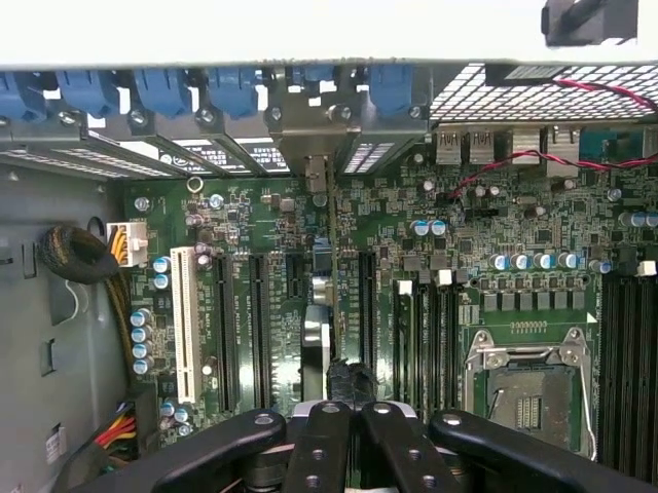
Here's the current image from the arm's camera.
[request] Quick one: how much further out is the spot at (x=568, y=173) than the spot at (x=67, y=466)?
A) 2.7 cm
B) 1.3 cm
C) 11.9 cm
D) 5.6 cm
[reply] A
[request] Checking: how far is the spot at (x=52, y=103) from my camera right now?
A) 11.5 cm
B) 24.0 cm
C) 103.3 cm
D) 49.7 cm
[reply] A
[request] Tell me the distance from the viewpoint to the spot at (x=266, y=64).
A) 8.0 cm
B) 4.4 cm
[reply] A
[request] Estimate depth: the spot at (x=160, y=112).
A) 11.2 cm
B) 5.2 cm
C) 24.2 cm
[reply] A
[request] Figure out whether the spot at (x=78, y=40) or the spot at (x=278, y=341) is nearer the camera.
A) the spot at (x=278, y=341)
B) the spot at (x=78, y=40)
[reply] B
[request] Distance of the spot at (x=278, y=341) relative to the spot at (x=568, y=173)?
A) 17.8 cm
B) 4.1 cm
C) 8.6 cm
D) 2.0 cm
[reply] A
